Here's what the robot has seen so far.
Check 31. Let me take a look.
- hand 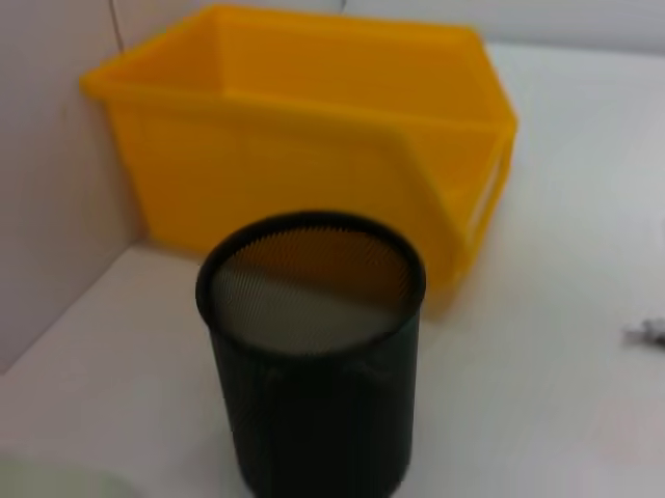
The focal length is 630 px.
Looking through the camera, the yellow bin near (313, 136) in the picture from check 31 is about 308 mm away.
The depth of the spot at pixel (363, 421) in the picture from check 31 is 228 mm.
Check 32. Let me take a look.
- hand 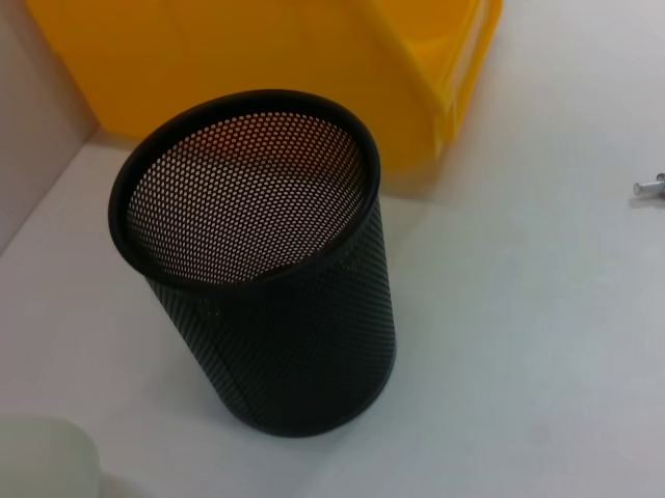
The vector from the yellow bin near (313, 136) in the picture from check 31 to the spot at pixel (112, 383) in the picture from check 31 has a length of 163 mm.
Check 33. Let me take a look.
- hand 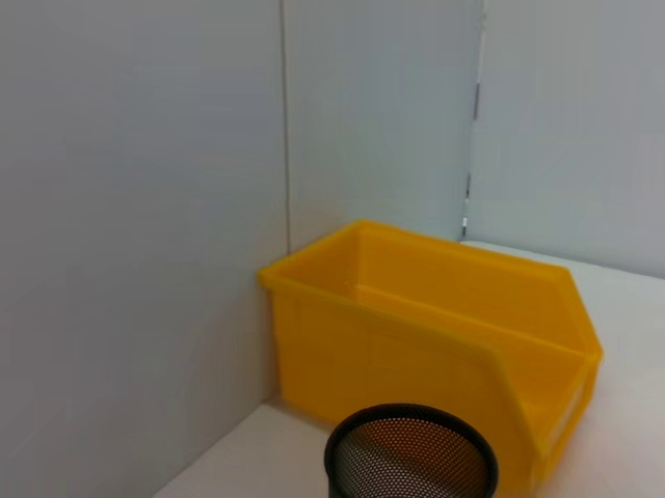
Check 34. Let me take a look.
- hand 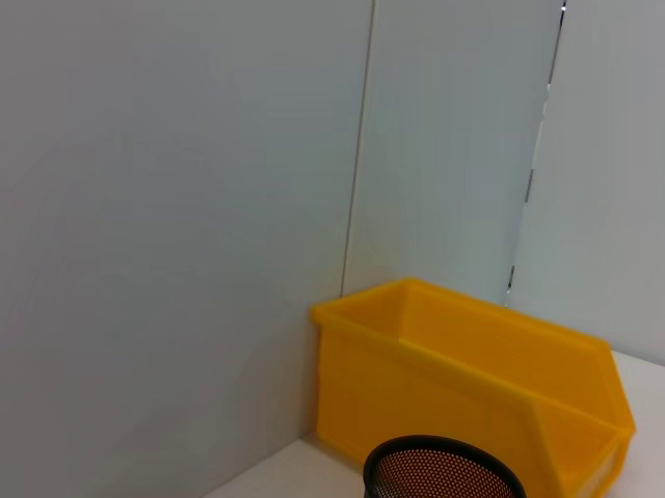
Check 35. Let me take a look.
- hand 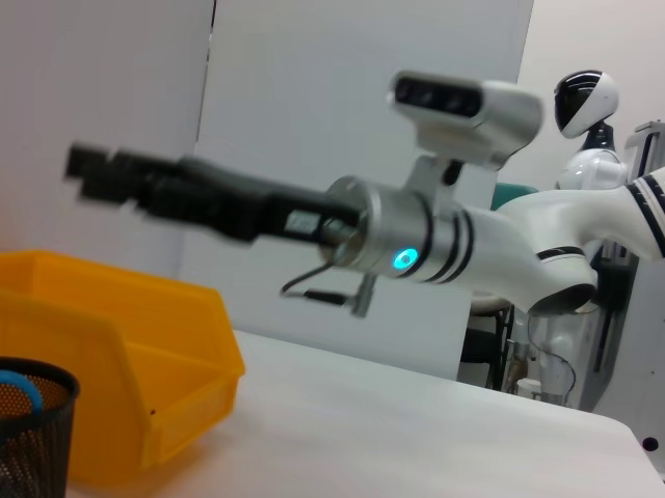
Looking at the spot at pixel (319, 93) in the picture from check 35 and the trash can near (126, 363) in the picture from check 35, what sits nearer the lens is the trash can near (126, 363) in the picture from check 35.
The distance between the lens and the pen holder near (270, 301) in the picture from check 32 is 174 mm.
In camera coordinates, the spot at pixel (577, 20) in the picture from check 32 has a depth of 388 mm.
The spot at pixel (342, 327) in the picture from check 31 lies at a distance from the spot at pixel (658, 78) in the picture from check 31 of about 476 mm.
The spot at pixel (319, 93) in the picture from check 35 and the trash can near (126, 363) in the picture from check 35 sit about 516 mm from each other.
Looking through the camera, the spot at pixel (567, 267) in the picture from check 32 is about 277 mm away.
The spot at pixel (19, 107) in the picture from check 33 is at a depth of 288 mm.
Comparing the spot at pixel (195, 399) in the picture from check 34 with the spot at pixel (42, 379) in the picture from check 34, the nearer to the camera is the spot at pixel (42, 379) in the picture from check 34.
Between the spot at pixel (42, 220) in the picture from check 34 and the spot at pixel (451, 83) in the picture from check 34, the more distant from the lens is the spot at pixel (451, 83) in the picture from check 34.
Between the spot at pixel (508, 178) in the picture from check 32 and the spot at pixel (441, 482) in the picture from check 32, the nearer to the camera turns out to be the spot at pixel (441, 482) in the picture from check 32.
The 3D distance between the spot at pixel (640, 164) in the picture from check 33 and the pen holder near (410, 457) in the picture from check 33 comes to 523 mm.
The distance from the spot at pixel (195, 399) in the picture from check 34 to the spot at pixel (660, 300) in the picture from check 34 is 593 mm.
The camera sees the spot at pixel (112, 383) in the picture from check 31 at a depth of 329 mm.
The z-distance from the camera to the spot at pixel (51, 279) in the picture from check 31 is 358 mm.
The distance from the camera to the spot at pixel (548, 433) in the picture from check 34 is 515 mm.
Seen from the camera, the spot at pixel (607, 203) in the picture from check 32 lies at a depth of 296 mm.
